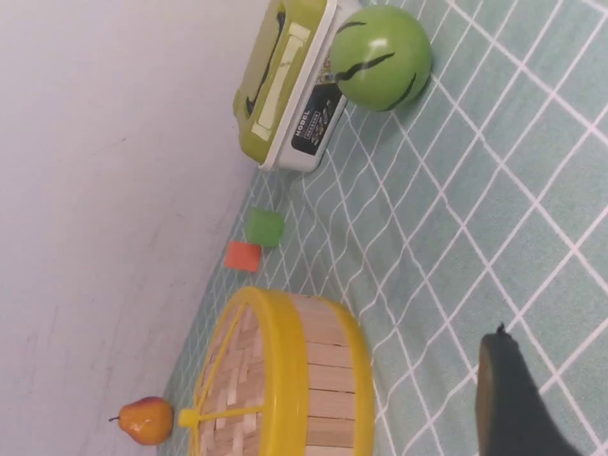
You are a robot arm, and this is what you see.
Of pixel 196,224 and pixel 509,348, which is a longer way from the camera? Pixel 196,224
the depth at pixel 120,149? 0.764 m
Which is the far one, pixel 143,66 or pixel 173,337? Pixel 173,337
Depth estimate for pixel 185,111, please. 0.758 m
What's the straight distance from pixel 196,224 over to pixel 143,66? 0.234 m
Quick one: depth of pixel 74,223? 0.801 m
